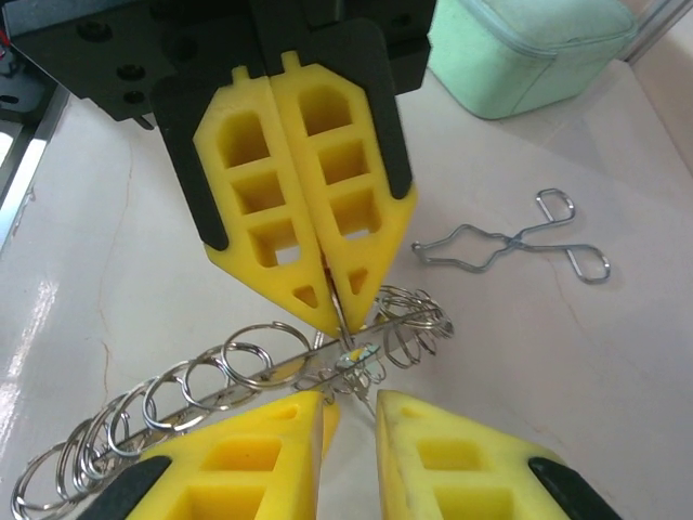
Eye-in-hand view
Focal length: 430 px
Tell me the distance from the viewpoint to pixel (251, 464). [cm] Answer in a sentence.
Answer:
The depth of pixel (251, 464) is 7.4 centimetres.
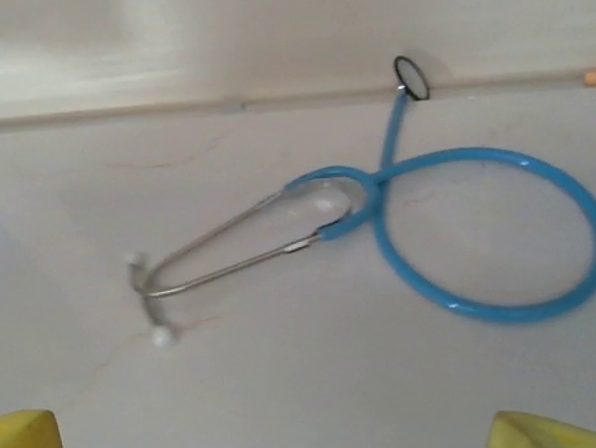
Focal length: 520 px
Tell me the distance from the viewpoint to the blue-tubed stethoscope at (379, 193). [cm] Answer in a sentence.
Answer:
The depth of the blue-tubed stethoscope at (379, 193) is 36.4 centimetres.
